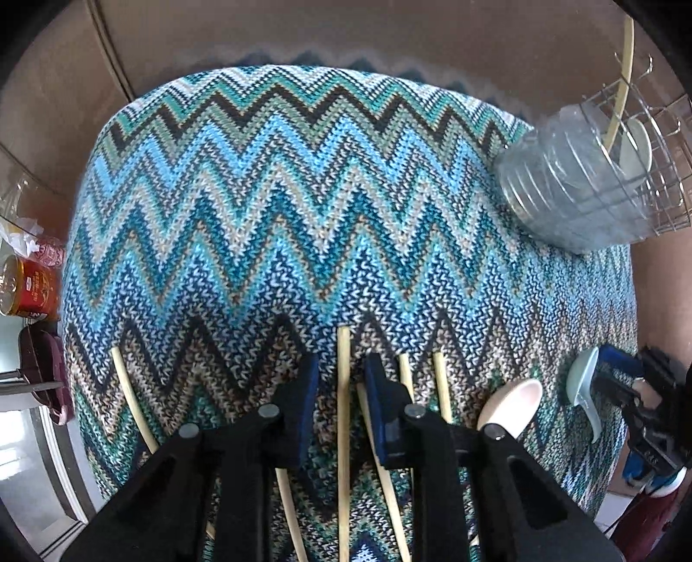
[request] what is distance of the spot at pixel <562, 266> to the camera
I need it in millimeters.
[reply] About 165 mm from the camera.
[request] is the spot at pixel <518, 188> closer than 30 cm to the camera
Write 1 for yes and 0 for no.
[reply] 1
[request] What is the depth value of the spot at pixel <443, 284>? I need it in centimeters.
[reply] I'd say 14.0 cm.
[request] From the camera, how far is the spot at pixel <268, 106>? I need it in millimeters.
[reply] Depth: 139 mm.
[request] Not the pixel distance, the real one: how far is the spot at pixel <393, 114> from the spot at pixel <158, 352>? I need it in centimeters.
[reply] Just about 20.7 cm.
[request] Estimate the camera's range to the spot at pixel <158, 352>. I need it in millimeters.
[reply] Roughly 106 mm from the viewpoint.
